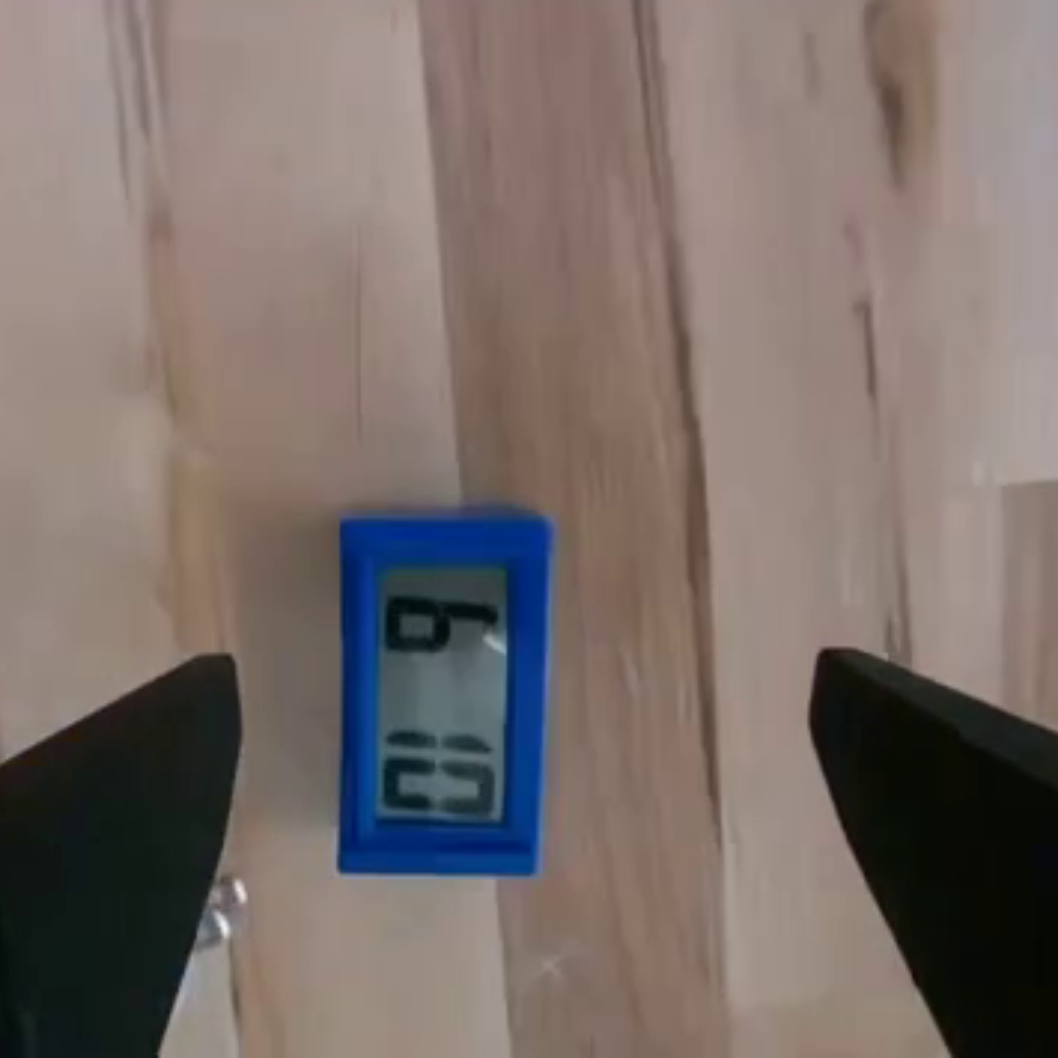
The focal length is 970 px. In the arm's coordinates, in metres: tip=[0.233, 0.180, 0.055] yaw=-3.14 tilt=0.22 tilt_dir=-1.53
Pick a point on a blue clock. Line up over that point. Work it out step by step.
Blue clock: at (442, 695)
Spot straight below the gripper: (520, 582)
Gap right in the image ~ -0.014 m
Gap up in the image ~ -0.020 m
Image right, in the arm's axes = (cos(yaw), sin(yaw)) = (cos(-3.14), sin(-3.14)) = (-1.000, -0.002)
Image up, in the arm's axes = (-sin(yaw), cos(yaw)) = (0.002, -1.000)
Move = gap right * image right + gap up * image up = -0.014 * (-1.000, -0.002) + (-0.020) * (0.002, -1.000) = (0.014, 0.020) m
Goal = tip + move = (0.233, 0.180) + (0.014, 0.020) = (0.247, 0.200) m
Length of the move = sqrt(0.014**2 + 0.020**2) = 0.024 m
Lined up to begin with (within 0.02 m)? 0.024 >= 0.02, so no
